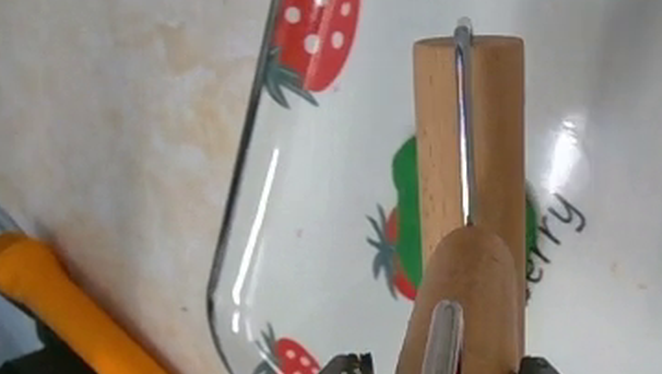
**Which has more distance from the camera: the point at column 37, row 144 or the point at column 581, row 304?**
The point at column 37, row 144

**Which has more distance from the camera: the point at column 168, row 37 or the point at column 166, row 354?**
The point at column 166, row 354

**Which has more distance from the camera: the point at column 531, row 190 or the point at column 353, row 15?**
The point at column 353, row 15

